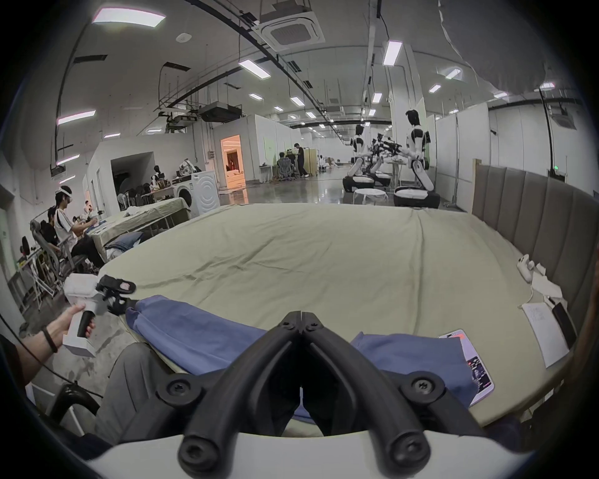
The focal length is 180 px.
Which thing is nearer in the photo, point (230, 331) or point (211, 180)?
point (230, 331)

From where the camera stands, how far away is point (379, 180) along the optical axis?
14.400 ft

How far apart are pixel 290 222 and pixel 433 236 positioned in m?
0.648

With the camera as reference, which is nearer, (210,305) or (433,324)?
(433,324)

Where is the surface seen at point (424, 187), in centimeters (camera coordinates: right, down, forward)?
(186.9, -77.4, 216.8)

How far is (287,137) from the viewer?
7502 millimetres

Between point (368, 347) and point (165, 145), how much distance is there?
847.1 cm

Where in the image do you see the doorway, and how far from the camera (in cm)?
[231,160], 742.2 cm

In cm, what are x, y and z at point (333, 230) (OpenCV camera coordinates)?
(14.3, -3.7, 72.4)

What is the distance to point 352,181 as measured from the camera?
12.126 ft

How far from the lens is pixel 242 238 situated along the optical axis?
0.725 meters

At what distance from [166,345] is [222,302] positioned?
0.546 feet

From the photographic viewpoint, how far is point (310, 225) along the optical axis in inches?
31.30

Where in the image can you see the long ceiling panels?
[255, 69]

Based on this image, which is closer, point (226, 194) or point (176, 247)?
point (176, 247)

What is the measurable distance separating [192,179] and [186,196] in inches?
13.79

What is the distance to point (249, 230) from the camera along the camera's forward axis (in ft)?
2.633

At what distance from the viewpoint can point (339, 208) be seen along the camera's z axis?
1052 millimetres

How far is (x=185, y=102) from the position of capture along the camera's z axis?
4927 mm
